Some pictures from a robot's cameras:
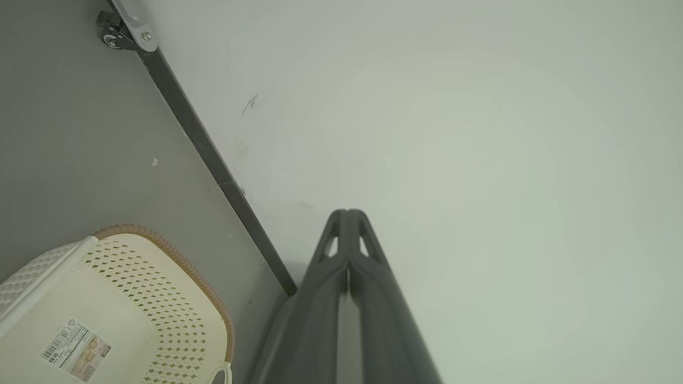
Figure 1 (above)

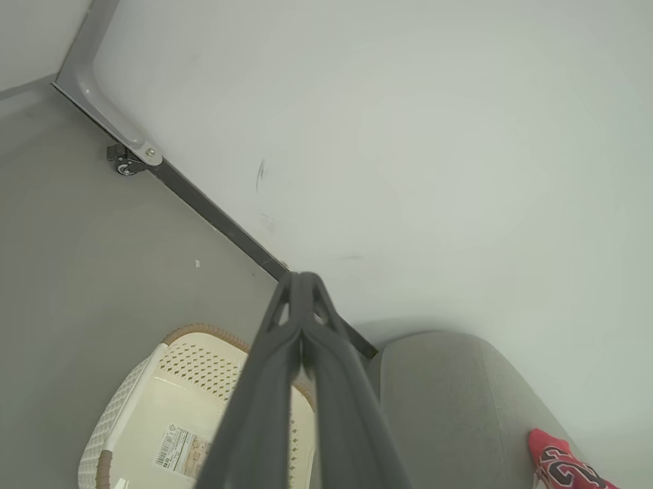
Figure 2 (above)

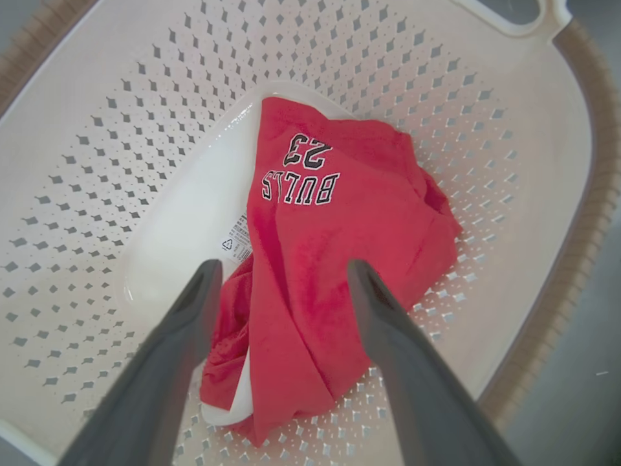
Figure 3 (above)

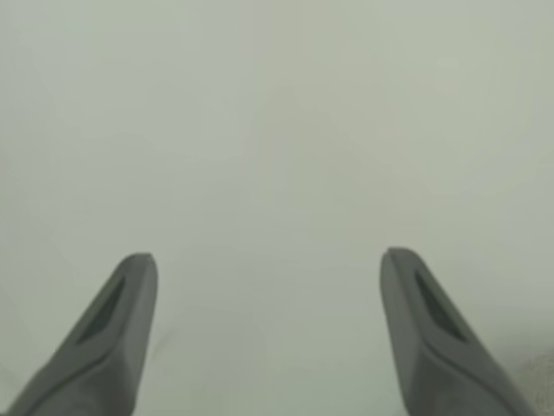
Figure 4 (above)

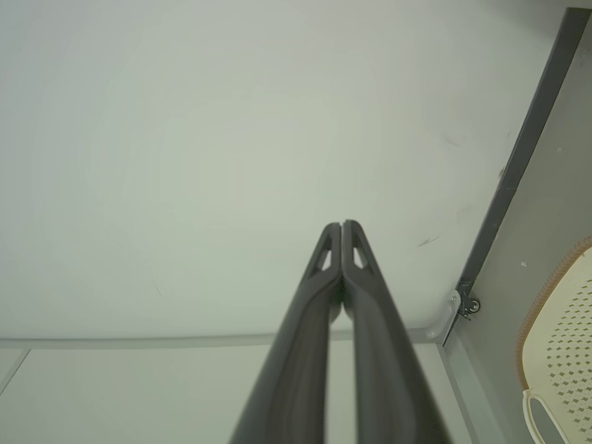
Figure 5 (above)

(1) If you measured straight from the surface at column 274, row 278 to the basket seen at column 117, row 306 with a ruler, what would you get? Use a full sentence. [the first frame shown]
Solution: As the crow flies, the surface at column 274, row 278 to the basket seen at column 117, row 306 is 47.1 cm.
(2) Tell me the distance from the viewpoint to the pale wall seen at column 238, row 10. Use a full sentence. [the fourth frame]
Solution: The pale wall seen at column 238, row 10 has a depth from the camera of 35.9 cm.
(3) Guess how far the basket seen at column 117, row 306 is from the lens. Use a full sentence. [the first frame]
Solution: From where the picture was taken, the basket seen at column 117, row 306 is about 45.8 cm away.
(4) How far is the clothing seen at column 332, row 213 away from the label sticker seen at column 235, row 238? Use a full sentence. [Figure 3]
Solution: The clothing seen at column 332, row 213 and the label sticker seen at column 235, row 238 are 10.2 cm apart.
